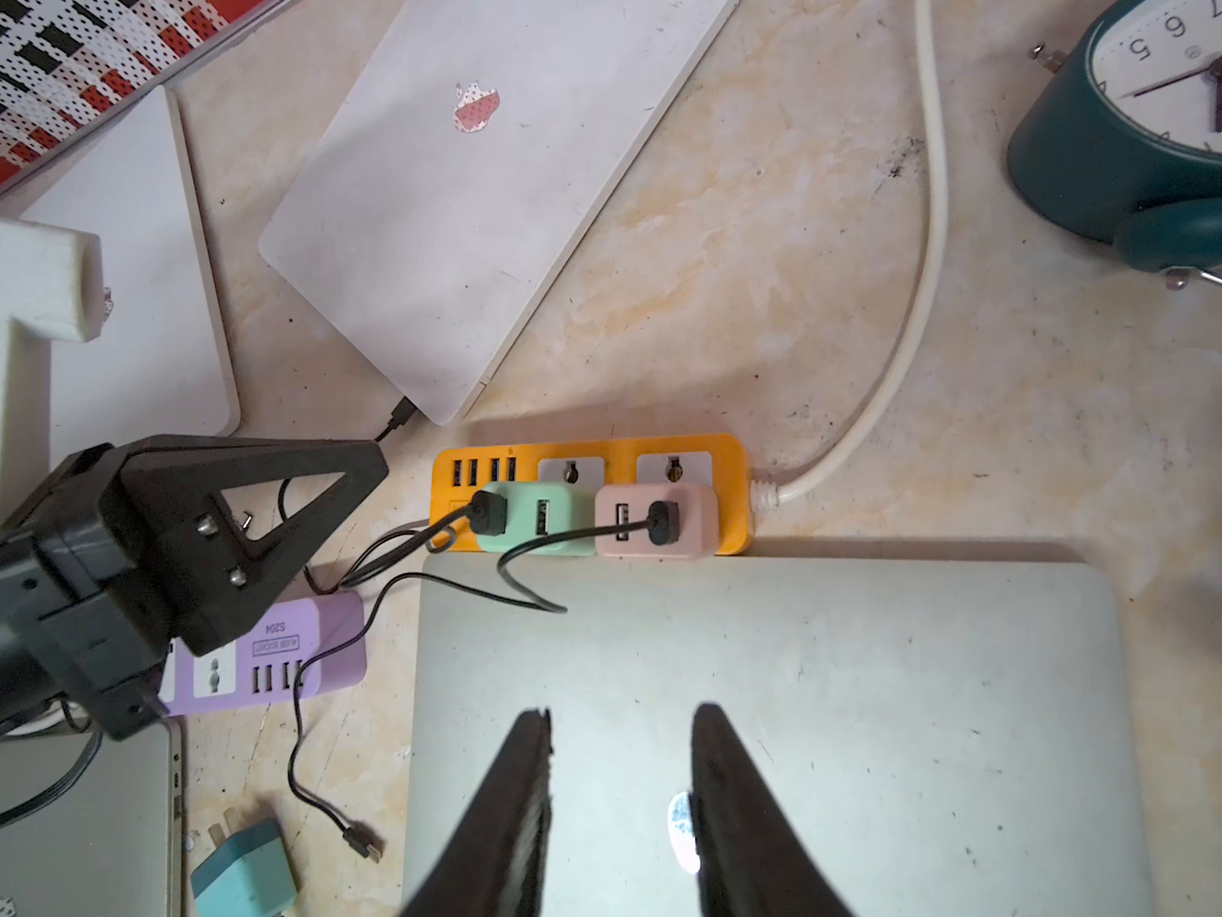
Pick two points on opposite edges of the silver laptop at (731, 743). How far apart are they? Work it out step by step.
Real size ≈ 30.3 cm
Edges: (411, 743), (1132, 743)
Size in pixels = 1132 - 411 = 721 px
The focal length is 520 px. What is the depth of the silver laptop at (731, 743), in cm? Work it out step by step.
Distance from the camera = focal length · real size / size in pixels = 520 · 30.3 / 721 = 21.9 cm
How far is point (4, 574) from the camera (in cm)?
13.5
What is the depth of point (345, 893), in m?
0.285
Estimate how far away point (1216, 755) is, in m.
0.183
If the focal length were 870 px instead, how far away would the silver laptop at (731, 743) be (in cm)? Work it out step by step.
Distance from the camera = focal length · real size / size in pixels = 870 · 30.3 / 721 = 36.6 cm
